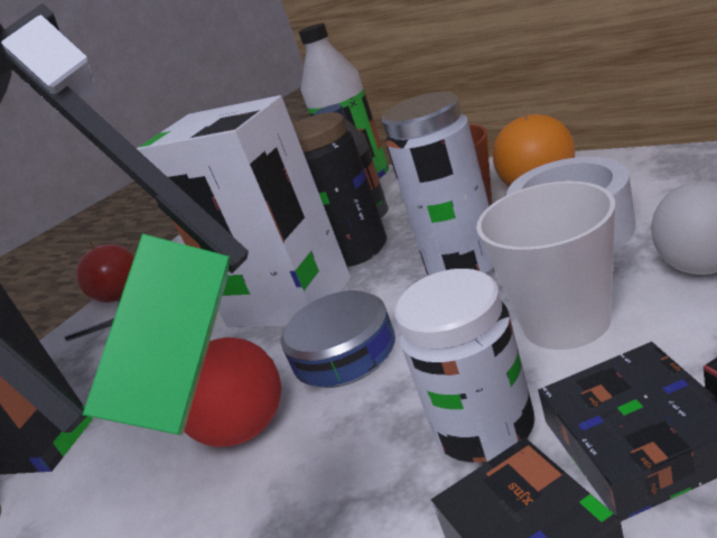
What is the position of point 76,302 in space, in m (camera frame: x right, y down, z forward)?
(-1.052, 0.124, 2.600)

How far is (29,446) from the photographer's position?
0.517 m

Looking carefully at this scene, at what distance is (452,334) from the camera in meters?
0.348

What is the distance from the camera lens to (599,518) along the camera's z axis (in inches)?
11.09

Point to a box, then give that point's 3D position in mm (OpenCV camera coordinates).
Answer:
[643, 429], at (147, 83, 342)

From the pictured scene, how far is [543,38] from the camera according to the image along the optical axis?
0.872 meters

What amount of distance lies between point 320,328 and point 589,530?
0.274 m

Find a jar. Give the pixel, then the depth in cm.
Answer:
(342, 186), 61.8 cm

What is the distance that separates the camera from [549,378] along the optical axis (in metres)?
0.438

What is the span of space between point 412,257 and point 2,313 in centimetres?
33.9

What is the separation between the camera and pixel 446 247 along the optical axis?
548mm

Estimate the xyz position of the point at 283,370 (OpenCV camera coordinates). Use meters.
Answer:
(-0.059, 0.081, 0.546)

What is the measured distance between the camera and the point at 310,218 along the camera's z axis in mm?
587

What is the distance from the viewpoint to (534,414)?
1.363 ft

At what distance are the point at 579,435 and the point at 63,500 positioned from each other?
1.198ft

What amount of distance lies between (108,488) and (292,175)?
0.900ft
